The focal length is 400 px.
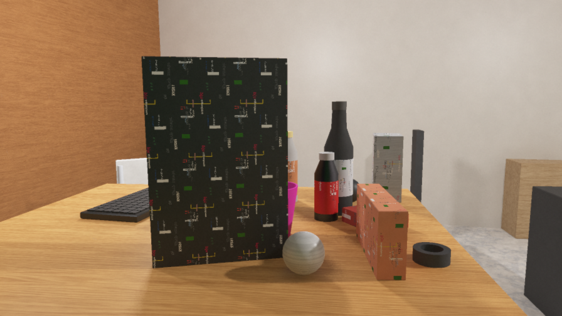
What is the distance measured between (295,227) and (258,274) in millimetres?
207

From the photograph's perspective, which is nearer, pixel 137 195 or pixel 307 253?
pixel 307 253

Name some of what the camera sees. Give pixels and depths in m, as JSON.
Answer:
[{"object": "box", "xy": [216, 158], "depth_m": 0.548}, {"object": "ball", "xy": [303, 252], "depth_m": 0.502}]

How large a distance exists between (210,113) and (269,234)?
194 mm

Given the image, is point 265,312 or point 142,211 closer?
point 265,312

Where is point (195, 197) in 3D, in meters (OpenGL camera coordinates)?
(-0.119, -0.054, -0.549)

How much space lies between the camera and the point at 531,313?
217.4 cm

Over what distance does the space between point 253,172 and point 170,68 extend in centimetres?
17.9

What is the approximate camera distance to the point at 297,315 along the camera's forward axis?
1.398 ft

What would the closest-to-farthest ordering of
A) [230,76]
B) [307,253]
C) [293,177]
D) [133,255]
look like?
[307,253] < [230,76] < [133,255] < [293,177]

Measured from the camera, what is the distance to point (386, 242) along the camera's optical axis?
503 millimetres

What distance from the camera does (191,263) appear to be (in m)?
0.560

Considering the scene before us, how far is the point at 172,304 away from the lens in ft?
1.483

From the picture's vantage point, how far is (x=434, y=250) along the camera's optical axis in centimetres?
58.3

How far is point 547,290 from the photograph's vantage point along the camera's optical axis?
6.947 feet

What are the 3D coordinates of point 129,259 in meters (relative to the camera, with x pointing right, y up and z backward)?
(-0.224, -0.150, -0.583)

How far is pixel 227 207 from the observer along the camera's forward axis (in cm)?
56.0

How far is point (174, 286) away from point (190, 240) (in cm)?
7.6
